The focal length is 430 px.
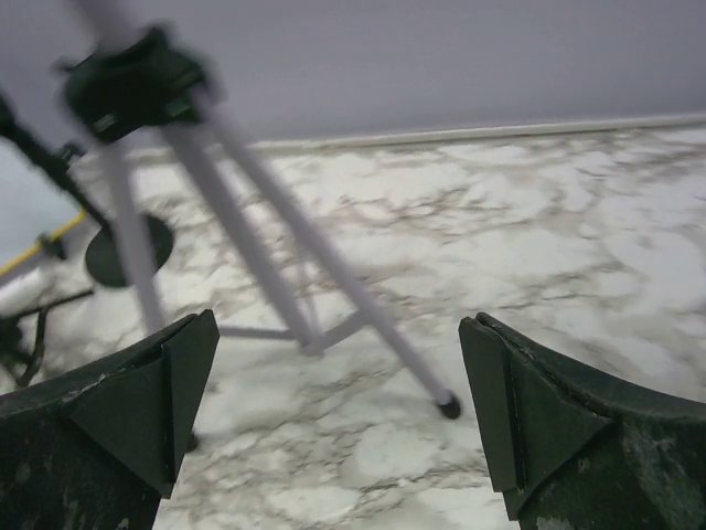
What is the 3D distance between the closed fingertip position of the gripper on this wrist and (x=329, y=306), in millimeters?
299

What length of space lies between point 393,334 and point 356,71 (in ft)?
1.189

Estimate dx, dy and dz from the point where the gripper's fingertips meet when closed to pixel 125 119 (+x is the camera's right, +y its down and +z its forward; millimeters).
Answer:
(-89, -80, 26)

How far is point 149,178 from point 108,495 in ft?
2.019

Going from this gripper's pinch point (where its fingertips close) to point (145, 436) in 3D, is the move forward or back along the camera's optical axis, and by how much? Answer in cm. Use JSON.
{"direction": "back", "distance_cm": 4.7}

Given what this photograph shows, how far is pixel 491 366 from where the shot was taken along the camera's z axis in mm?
118

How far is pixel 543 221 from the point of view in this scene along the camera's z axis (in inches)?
18.13

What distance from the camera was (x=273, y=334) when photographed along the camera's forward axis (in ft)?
1.443

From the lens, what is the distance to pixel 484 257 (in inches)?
17.63

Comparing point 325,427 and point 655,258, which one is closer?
point 325,427

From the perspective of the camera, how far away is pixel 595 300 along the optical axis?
15.75 inches

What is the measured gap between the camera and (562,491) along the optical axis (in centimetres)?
7.9

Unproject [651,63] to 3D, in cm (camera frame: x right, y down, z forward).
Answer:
(32.8, -22.7, 47.4)

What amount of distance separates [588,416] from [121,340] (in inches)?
19.56

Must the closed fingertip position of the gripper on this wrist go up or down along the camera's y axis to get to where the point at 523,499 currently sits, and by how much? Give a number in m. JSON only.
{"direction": "down", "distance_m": 0.033}

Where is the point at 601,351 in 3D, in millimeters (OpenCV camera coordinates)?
(213, 73, 373)

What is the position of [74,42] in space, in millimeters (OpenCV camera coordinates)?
(-343, -274, 519)

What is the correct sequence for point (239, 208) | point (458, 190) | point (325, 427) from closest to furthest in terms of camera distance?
point (239, 208) → point (325, 427) → point (458, 190)

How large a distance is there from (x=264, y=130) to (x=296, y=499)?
0.469 metres

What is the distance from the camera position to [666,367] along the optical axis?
356 millimetres

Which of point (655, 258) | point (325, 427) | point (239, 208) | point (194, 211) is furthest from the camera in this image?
point (194, 211)

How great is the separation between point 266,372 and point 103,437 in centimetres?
34.0

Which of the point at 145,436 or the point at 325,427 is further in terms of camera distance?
the point at 325,427

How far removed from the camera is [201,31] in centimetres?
49.1

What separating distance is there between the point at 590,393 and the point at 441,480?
300 millimetres

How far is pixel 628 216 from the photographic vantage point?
1.461 feet

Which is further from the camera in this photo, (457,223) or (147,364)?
(457,223)
